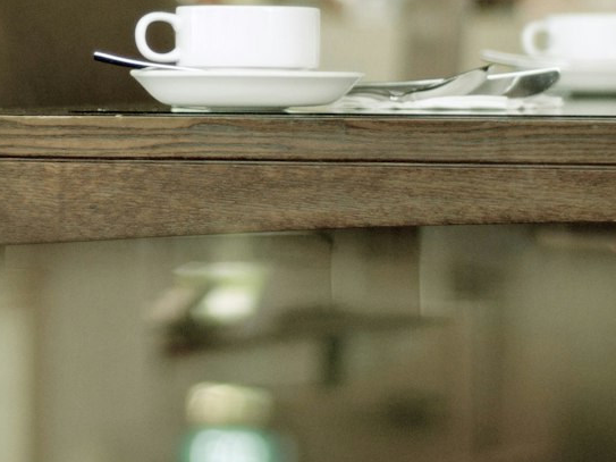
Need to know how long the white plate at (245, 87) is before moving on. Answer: Roughly 5.6 inches
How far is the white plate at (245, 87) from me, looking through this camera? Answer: Roughly 61.5 inches
